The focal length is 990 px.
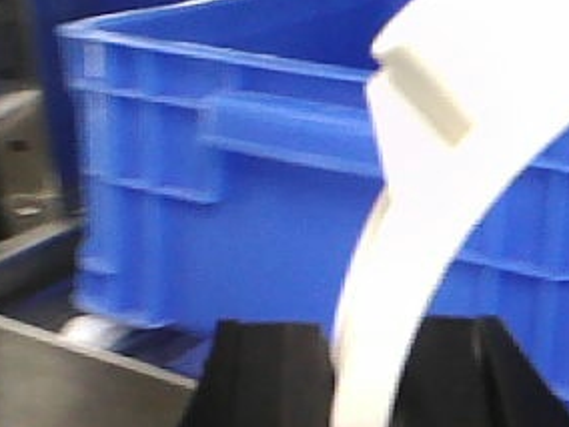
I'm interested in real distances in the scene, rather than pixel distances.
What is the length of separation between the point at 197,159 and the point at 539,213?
171mm

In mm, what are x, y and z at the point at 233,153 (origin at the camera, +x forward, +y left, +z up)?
(482, 25, 29)

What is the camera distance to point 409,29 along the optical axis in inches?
4.77

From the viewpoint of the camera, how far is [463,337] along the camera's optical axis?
0.11 metres

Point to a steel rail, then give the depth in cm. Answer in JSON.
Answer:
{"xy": [19, 375], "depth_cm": 56.6}

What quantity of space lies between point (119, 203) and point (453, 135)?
0.43 m

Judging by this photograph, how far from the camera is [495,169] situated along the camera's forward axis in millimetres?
103

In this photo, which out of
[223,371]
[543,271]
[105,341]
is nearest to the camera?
[223,371]

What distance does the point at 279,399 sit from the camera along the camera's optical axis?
0.10 metres

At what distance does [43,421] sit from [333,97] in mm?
269

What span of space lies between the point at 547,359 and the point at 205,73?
0.21 meters

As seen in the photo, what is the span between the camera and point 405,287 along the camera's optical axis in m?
0.10

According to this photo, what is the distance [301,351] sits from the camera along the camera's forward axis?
109 millimetres

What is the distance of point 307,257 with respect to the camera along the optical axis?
1.573 ft

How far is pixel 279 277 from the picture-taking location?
1.615 feet

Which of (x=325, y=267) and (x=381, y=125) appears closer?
(x=381, y=125)

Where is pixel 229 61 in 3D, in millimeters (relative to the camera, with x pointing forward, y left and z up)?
(464, 26, 71)

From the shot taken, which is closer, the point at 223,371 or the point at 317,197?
the point at 223,371
